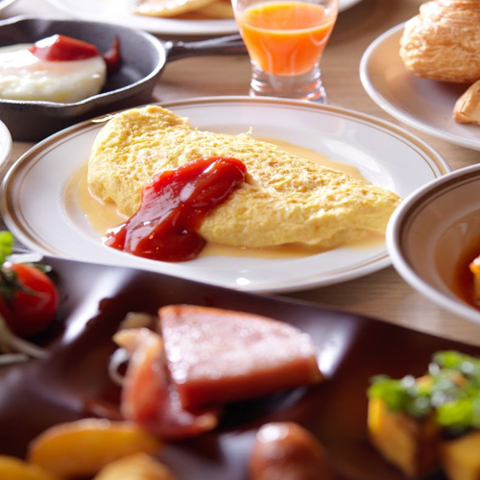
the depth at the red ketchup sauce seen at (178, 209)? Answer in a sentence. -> I'd estimate 0.590 m.
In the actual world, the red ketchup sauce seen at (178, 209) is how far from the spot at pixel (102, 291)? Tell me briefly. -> Around 0.101 m.
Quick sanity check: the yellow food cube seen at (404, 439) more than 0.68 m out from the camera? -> no
